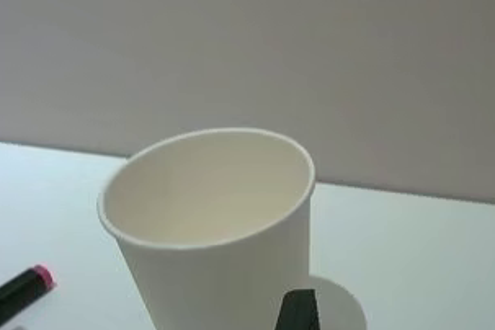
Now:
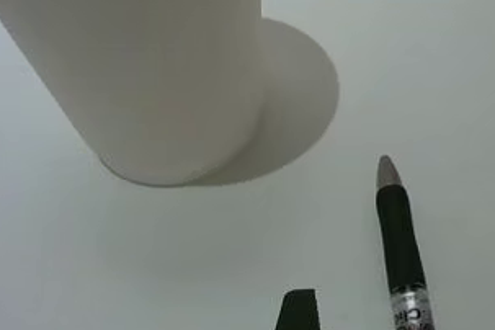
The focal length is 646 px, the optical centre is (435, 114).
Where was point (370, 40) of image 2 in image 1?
[394, 292]
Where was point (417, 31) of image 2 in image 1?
[431, 285]
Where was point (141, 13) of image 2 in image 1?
[229, 291]
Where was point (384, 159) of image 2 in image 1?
out of view
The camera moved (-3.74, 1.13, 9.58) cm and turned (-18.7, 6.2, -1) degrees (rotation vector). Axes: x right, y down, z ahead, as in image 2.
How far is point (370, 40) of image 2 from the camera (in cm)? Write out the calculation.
Match in image 1: (394, 292)
Lens distortion: small
Corrected for the turn = (394, 292) rotated by (18.7, -6.2, 1) degrees = (324, 76)
Disparity in x = 324 - 370 = -46 px
Pixels from centre = 324 - 435 = -111 px
Depth = (focal length * move right - pixels from centre * move ahead) / disparity = (646 * (-3.74) - (-111) * 9.58) / (-46) = (-2416.04 - (-1063.38)) / (-46) = -1352.66 / (-46) = 29.4 cm
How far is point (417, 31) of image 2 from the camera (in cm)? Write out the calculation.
Match in image 1: (431, 285)
Lens distortion: small
Corrected for the turn = (431, 285) rotated by (18.7, -6.2, 1) degrees = (360, 70)
Disparity in x = 360 - 417 = -57 px
Pixels from centre = 360 - 435 = -75 px
Depth = (focal length * move right - pixels from centre * move ahead) / disparity = (646 * (-3.74) - (-75) * 9.58) / (-57) = (-2416.04 - (-718.5)) / (-57) = -1697.54 / (-57) = 29.8 cm
